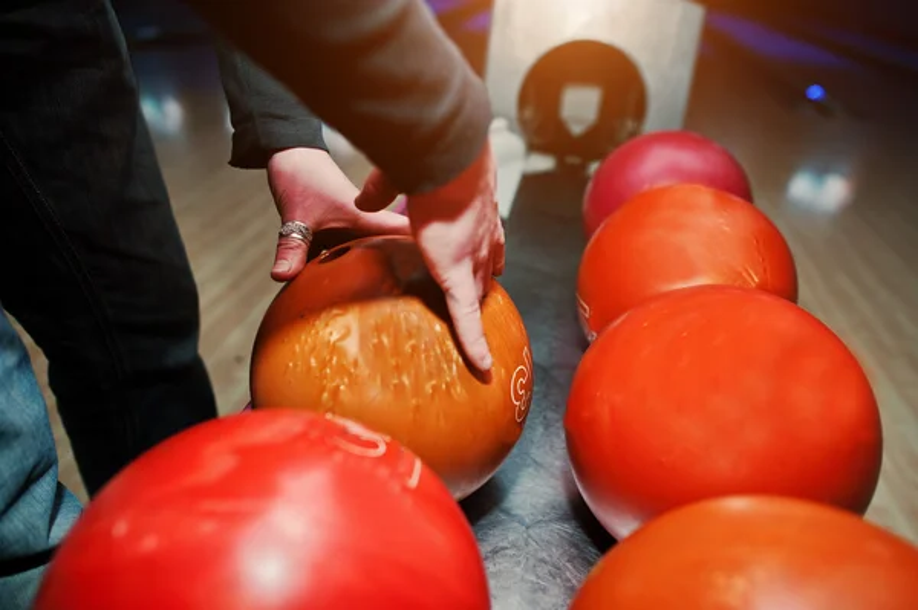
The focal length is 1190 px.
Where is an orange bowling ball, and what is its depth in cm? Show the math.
Position in the image: (718, 408)
Edge pixels: (565, 415), (874, 402)
Apparent size = sqrt((874 - 565)^2 + (415 - 402)^2) = 309 px
True size: about 21.6 cm
Depth = focal length * true size / apparent size = 1190 * 21.6 / 309 = 83.2 cm
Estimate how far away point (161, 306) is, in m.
1.077
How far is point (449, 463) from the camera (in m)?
0.858
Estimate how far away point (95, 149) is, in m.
0.984
